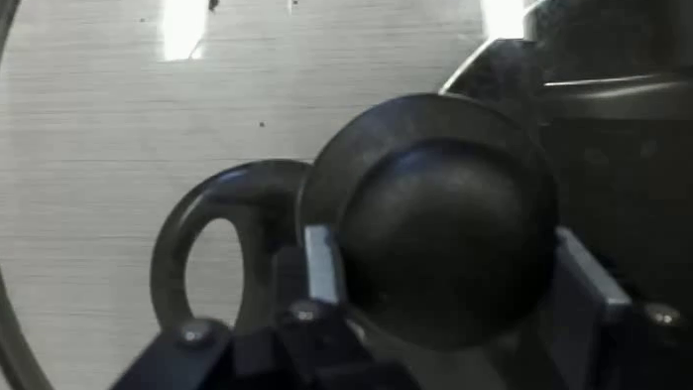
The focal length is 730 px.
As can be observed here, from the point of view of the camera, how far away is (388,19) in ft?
1.105

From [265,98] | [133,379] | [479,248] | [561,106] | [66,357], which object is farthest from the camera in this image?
[66,357]

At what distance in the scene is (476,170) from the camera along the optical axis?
0.155 metres

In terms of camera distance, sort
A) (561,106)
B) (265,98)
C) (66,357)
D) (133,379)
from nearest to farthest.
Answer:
1. (133,379)
2. (561,106)
3. (265,98)
4. (66,357)

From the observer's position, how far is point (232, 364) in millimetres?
115

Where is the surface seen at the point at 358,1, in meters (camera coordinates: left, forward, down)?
(-0.005, 0.337, -0.089)

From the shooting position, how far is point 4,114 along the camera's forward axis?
0.363m

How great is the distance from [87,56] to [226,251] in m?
0.119

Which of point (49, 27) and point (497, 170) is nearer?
point (497, 170)

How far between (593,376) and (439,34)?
0.223 metres

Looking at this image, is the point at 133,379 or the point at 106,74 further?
the point at 106,74

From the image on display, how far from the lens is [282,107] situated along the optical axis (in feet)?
1.139

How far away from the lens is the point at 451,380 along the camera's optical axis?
8.28 inches

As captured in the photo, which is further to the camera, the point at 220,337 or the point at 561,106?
the point at 561,106

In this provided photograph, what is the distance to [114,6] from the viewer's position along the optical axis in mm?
348

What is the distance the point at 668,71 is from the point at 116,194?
26.2cm

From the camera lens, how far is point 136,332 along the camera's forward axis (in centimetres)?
37.4

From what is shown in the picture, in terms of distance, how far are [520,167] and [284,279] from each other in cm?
5.6

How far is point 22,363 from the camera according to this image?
199mm

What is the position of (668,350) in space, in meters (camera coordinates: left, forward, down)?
(-0.050, 0.117, 0.024)

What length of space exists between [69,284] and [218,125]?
0.387 feet

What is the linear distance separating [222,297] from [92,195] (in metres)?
0.085

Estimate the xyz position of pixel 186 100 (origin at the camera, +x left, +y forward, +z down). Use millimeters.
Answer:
(78, 352, -46)
